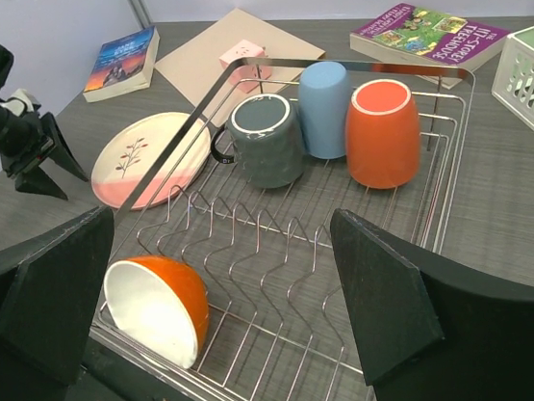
Were the wrist camera rolled upside down about its lens axis, would the grey mug near (263, 126) show up to the right or left of the orange mug near (383, 131)?
=> right
If the orange mug near (383, 131) tows the grey mug near (263, 126) behind it, which way is the pair heading in the image, right or left?
=> right
